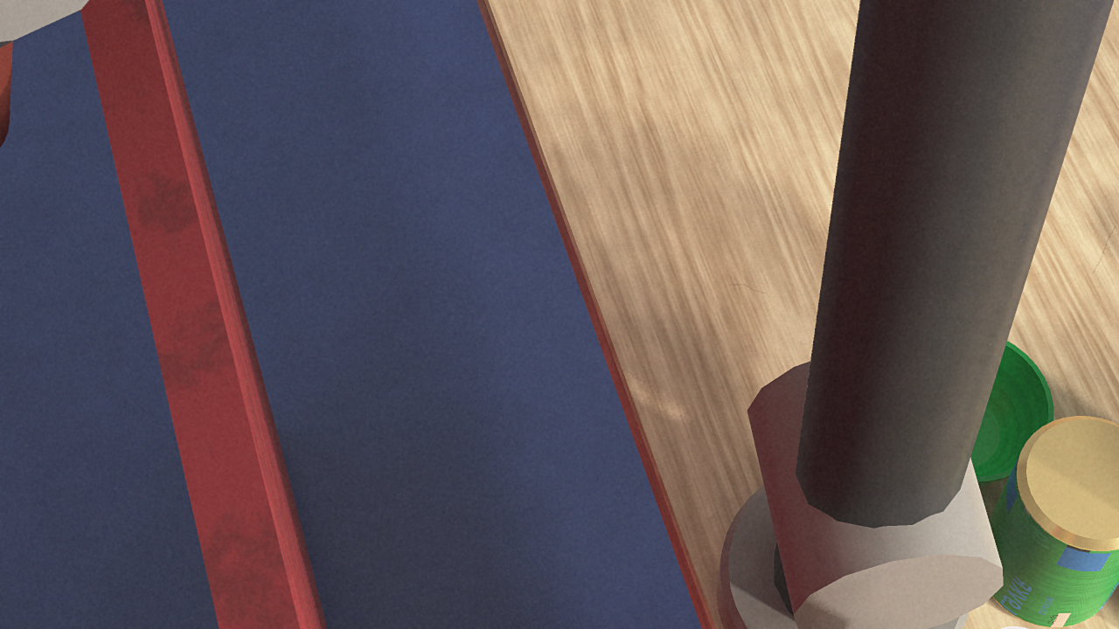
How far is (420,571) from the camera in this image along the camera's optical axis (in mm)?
1831

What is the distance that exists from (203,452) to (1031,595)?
59.9 cm

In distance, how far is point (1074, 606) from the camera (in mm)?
1005

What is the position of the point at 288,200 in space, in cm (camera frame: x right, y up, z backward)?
(-28.7, 12.1, -204.6)

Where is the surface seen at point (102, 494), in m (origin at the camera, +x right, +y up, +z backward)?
(-0.442, -0.174, -1.871)

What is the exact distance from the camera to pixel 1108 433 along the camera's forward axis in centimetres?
97.0

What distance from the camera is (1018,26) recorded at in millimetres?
563

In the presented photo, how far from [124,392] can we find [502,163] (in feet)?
1.526

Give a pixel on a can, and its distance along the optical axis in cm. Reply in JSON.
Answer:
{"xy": [1060, 523], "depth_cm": 94.5}

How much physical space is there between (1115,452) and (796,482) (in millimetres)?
177

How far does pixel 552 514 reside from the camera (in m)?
1.862

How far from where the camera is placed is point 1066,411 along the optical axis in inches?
43.33

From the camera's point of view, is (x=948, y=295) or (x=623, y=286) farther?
(x=623, y=286)

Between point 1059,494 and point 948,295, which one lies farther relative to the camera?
point 1059,494

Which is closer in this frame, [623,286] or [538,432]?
[623,286]

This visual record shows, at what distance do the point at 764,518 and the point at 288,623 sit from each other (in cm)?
55.8

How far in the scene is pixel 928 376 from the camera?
748 millimetres

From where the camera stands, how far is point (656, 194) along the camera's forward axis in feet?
3.858
